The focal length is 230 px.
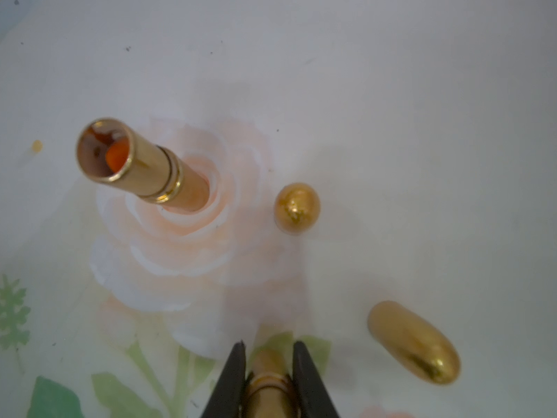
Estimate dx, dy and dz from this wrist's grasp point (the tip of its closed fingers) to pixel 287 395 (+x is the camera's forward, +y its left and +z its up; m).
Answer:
(-0.019, -0.007, -0.002)

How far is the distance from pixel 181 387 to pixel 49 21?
196 mm

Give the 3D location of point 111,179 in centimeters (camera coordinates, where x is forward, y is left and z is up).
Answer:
(5.9, 4.4, 0.7)

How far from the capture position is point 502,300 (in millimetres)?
111

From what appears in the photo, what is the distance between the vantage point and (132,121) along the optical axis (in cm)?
12.1

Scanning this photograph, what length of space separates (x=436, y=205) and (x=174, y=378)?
5.88 inches

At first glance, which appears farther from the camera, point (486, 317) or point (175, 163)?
point (486, 317)

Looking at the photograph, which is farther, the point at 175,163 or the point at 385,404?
the point at 385,404

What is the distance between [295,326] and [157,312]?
0.226 feet

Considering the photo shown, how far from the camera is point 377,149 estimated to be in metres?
0.117

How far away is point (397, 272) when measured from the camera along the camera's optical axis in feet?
0.369

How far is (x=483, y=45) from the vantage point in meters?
0.120

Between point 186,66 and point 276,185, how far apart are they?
0.076 metres

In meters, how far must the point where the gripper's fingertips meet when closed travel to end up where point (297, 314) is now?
0.023

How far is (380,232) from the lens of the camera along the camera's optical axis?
0.374ft

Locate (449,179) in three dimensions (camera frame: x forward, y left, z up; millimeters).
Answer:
(115, -81, 13)

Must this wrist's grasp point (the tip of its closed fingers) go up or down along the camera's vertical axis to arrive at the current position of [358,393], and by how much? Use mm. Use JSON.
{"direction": "down", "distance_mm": 26}

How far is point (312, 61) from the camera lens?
0.399ft

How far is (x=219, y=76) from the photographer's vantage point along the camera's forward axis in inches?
4.81

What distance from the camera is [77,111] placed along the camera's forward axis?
123mm

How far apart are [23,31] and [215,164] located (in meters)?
0.131

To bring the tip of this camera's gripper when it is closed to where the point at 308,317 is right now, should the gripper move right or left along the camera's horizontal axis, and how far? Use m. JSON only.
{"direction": "right", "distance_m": 0.018}

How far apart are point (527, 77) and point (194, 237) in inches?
6.89

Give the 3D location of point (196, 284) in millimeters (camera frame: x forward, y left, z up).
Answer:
(114, 41, -36)

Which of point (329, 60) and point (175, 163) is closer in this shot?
point (175, 163)
